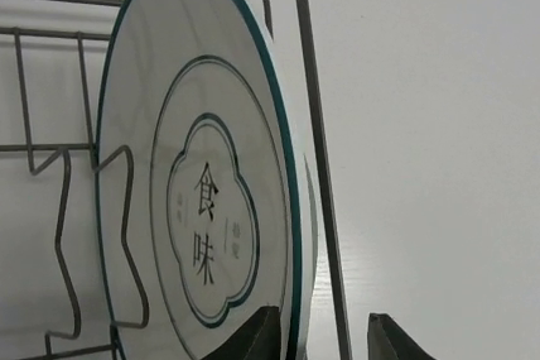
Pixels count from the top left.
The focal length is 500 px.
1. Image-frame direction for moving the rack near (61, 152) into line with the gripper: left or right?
Right.
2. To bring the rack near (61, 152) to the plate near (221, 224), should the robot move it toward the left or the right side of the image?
Right.
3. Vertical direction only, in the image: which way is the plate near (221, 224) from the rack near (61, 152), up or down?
Down.
